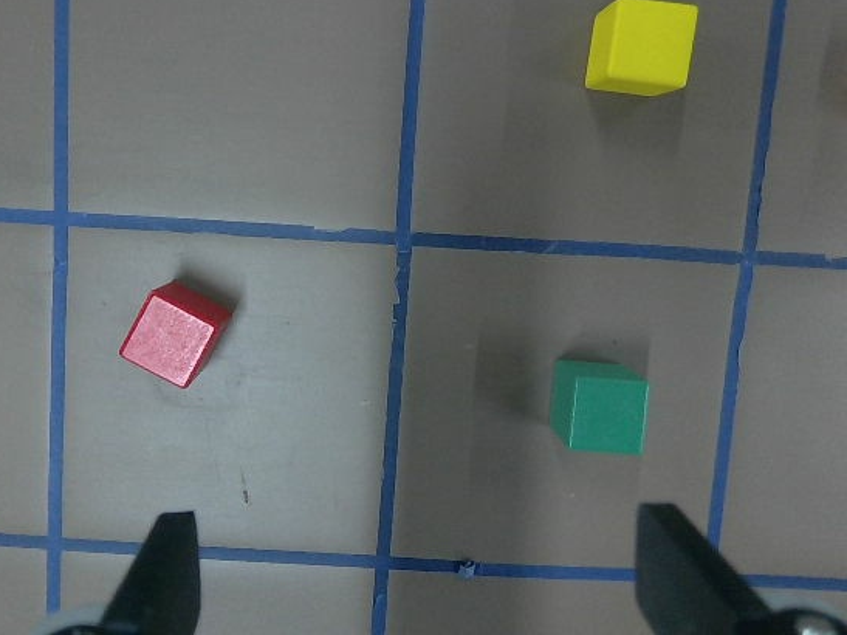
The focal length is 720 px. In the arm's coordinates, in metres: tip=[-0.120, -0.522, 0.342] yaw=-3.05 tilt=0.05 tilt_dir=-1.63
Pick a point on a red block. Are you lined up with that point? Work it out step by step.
Red block: pixel (174, 333)
Spot straight below the gripper: (373, 317)
Error right in the picture ≈ -0.128 m
Error up in the picture ≈ -0.001 m
Picture right, in the arm's axes = (cos(yaw), sin(yaw)) = (cos(-3.05), sin(-3.05)) = (-0.996, -0.091)
Picture up, in the arm's axes = (-sin(yaw), cos(yaw)) = (0.091, -0.996)
Move = error right × picture right + error up × picture up = -0.128 × (-0.996, -0.091) + (-0.001) × (0.091, -0.996) = (0.127, 0.013) m
New position = tip + move = (-0.120, -0.522) + (0.127, 0.013) = (0.007, -0.509) m
Distance to move = √(0.127² + 0.013²) = 0.128 m
Lined up (within 0.02 m)? 0.128 ≥ 0.02, so no
